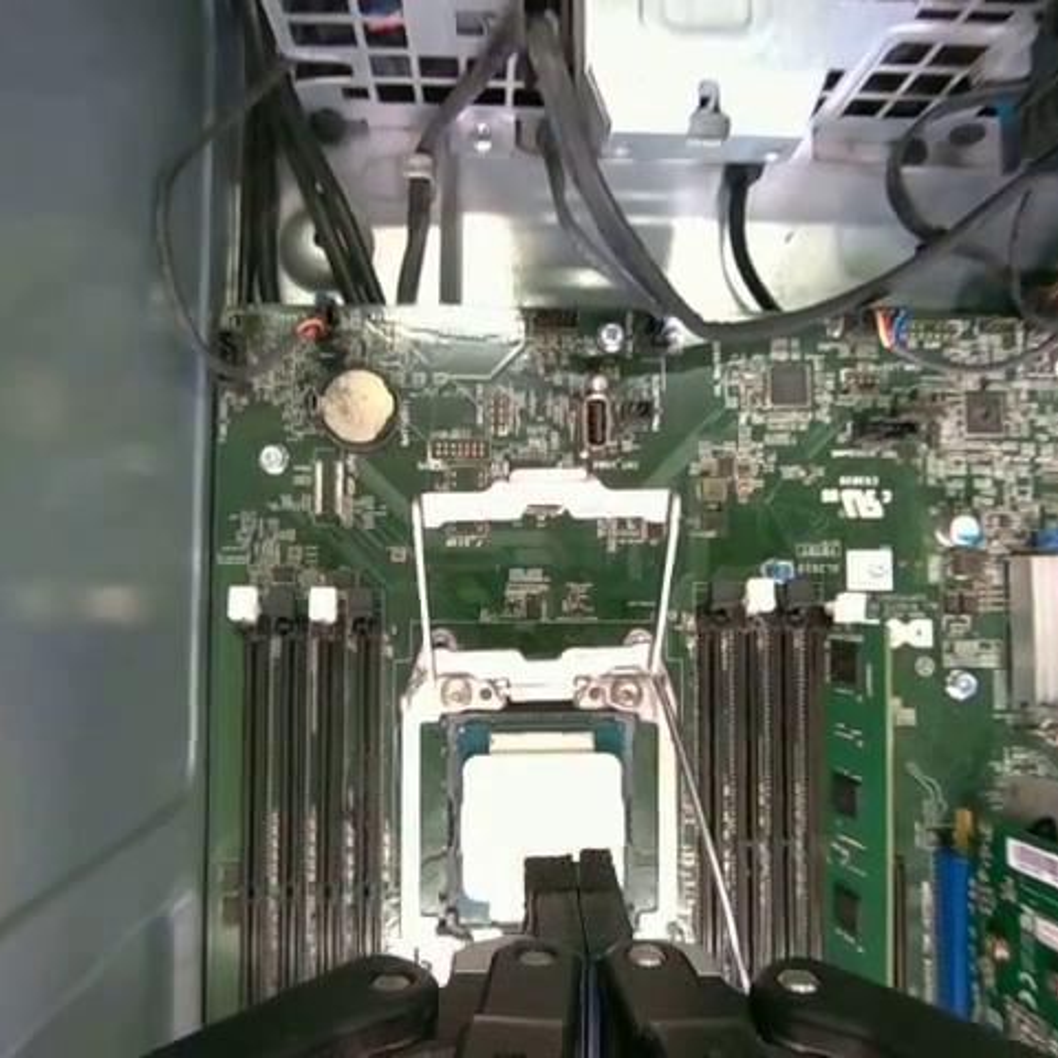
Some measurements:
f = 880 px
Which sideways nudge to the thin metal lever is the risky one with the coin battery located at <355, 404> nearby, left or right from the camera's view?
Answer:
Left
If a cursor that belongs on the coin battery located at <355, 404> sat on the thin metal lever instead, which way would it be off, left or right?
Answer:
Right
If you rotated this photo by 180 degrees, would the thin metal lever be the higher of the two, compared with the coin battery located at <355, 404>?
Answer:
Yes
